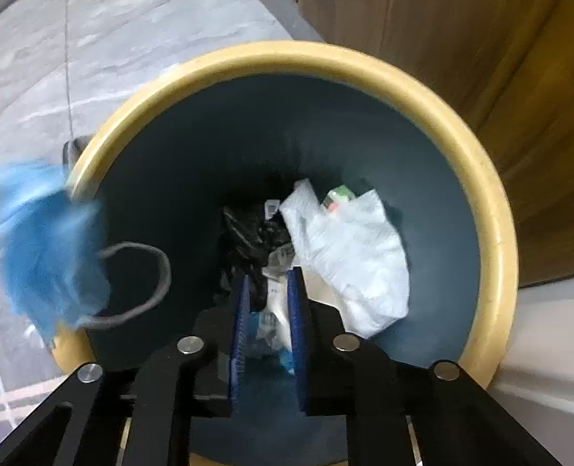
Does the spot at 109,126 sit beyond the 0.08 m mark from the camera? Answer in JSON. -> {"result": true}
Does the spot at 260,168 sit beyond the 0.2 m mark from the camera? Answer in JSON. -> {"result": true}
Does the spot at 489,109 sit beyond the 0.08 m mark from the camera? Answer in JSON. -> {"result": true}
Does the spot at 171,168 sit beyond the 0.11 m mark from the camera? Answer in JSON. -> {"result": true}
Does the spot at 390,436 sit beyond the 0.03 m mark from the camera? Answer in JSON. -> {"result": true}
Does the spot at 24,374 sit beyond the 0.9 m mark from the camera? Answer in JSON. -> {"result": false}
